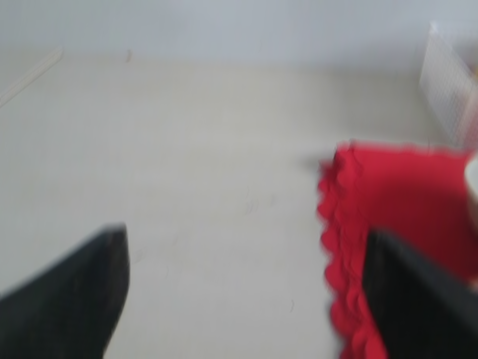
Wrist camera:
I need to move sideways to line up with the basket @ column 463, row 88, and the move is 231 mm right.
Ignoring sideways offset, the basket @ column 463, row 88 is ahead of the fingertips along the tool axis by 314 mm.
